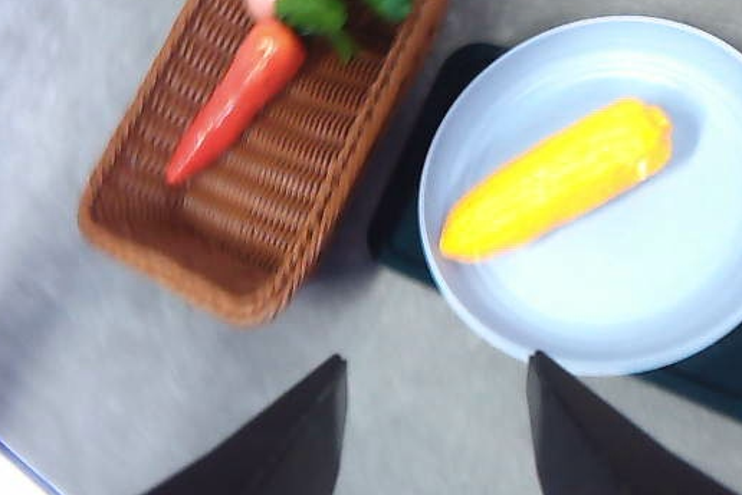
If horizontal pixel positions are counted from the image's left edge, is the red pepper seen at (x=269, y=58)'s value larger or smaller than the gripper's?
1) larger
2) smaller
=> 2)
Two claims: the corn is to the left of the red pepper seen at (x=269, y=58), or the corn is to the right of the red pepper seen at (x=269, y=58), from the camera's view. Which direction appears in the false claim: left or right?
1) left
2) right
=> 1)
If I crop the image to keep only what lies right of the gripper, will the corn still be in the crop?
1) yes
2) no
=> 1)
